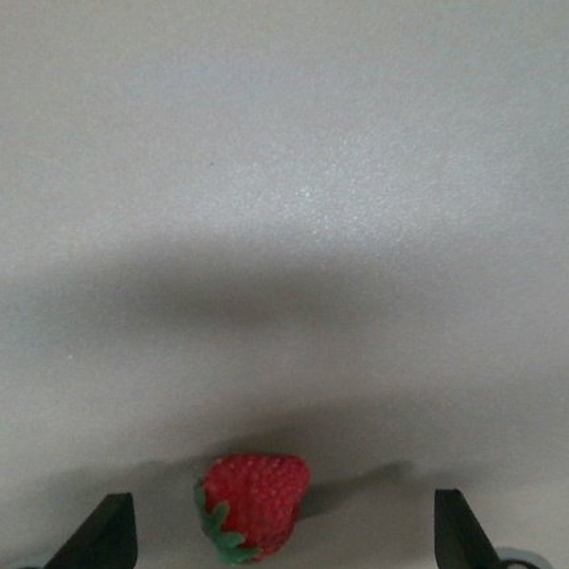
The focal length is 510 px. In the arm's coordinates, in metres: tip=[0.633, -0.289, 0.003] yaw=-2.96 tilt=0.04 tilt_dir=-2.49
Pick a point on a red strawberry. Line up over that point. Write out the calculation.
Red strawberry: pixel (250, 494)
Where the gripper would land: (285, 501)
Offset right in the picture: about -0.010 m
Offset up in the picture: about 0.007 m
Picture right, in the arm's axes = (cos(yaw), sin(yaw)) = (cos(-2.96), sin(-2.96)) = (-0.984, -0.181)
Picture up, in the arm's axes = (-sin(yaw), cos(yaw)) = (0.181, -0.984)
Move = offset right * picture right + offset up * picture up = -0.010 * (-0.984, -0.181) + 0.007 * (0.181, -0.984) = (0.011, -0.005) m
Target = tip + move = (0.633, -0.289) + (0.011, -0.005) = (0.644, -0.294) m
Distance to move = sqrt(0.011^2 + (-0.005)^2) = 0.012 m
Lined up before the move (within 0.02 m)? 0.012 < 0.02, so yes
